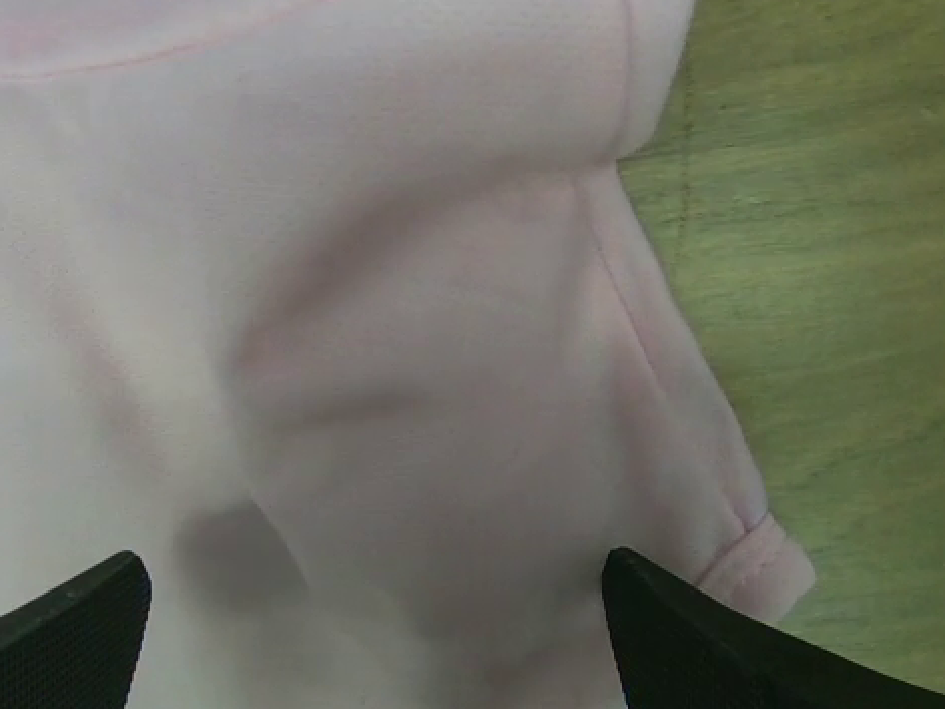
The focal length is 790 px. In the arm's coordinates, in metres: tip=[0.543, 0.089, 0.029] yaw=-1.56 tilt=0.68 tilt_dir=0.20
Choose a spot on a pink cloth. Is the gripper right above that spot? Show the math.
Pink cloth: at (257, 284)
Where the gripper would land: (375, 559)
Offset right in the image ≈ -0.020 m
Offset up in the image ≈ 0.053 m
Image right, in the arm's axes = (cos(yaw), sin(yaw)) = (cos(-1.56), sin(-1.56)) = (0.011, -1.000)
Image up, in the arm's axes = (-sin(yaw), cos(yaw)) = (1.000, 0.011)
Move = offset right × image right + offset up × image up = -0.020 × (0.011, -1.000) + 0.053 × (1.000, 0.011) = (0.053, 0.021) m
Target = tip + move = (0.543, 0.089) + (0.053, 0.021) = (0.596, 0.110) m
Length of the move = √(0.053² + 0.021²) = 0.057 m
Lined up (within 0.02 m)? 0.057 ≥ 0.02, so no
